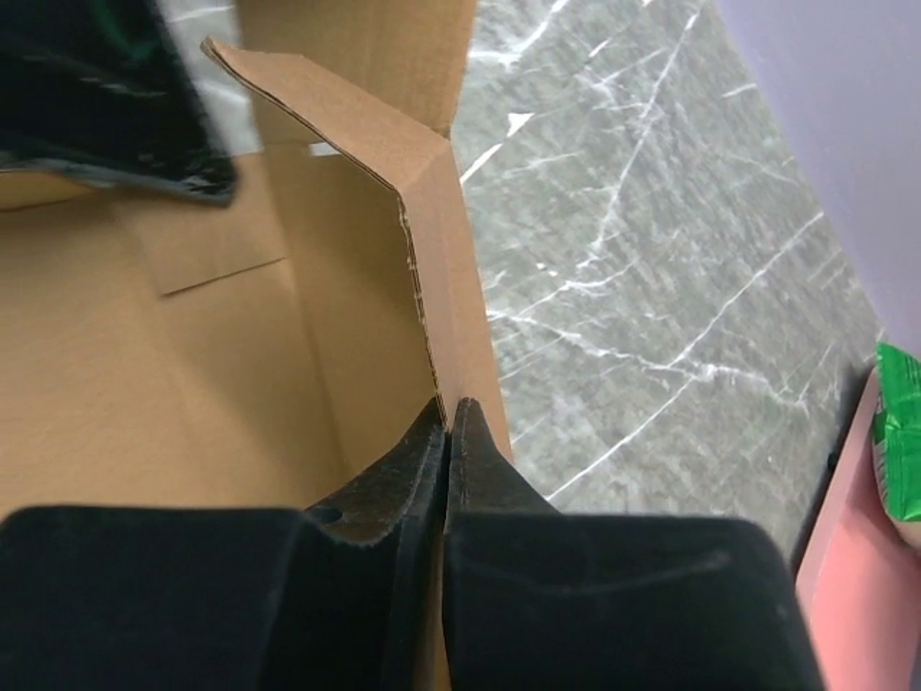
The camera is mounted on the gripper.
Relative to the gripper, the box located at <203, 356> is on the left.
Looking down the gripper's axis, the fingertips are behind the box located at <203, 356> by 3.1 centimeters.
